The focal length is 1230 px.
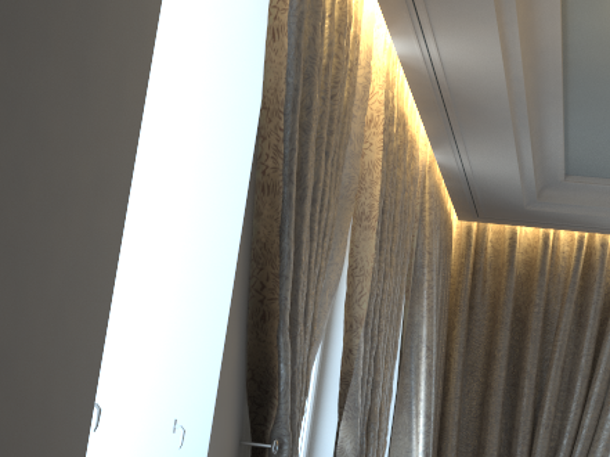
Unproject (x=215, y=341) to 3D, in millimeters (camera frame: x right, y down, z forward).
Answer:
(-407, 512, 5575)

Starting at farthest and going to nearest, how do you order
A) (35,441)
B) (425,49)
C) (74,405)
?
(425,49) > (74,405) > (35,441)

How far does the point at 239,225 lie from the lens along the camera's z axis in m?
5.68

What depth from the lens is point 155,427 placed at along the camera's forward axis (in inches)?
218

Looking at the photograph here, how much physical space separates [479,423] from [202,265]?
6620mm

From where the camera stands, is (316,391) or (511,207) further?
(511,207)

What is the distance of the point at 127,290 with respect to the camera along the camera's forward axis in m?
5.72

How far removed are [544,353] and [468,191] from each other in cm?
194

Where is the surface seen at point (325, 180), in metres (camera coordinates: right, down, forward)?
(0.11, -0.25, 6.47)

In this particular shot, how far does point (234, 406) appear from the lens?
19.1ft

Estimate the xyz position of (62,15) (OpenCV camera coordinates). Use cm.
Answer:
(-71, -62, 373)

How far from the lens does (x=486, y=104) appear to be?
8.58 meters

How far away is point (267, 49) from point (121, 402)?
176 cm

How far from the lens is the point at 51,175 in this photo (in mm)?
3734

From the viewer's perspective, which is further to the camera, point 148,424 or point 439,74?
point 439,74

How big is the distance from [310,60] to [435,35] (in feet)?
5.54

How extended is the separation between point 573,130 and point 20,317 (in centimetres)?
682

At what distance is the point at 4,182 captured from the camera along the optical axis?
3454 mm

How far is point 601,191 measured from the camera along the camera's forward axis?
1095cm

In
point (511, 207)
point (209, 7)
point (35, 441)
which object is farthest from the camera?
point (511, 207)

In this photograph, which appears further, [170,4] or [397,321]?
[397,321]

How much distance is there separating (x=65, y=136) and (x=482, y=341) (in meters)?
8.57

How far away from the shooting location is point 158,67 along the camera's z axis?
5.96m
